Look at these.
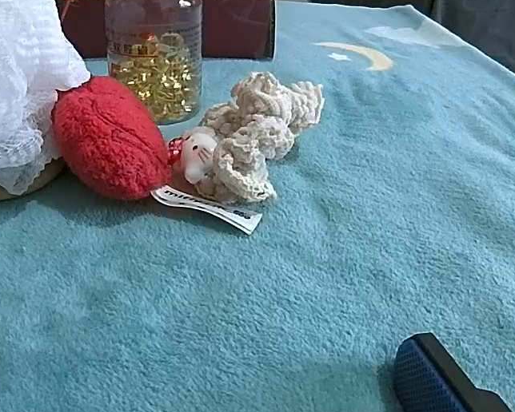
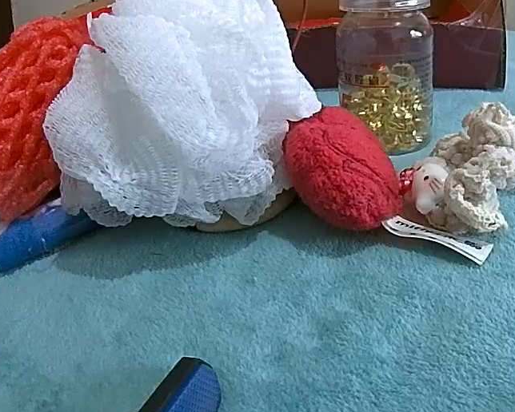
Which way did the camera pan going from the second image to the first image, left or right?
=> Right
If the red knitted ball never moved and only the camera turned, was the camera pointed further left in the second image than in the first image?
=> Yes
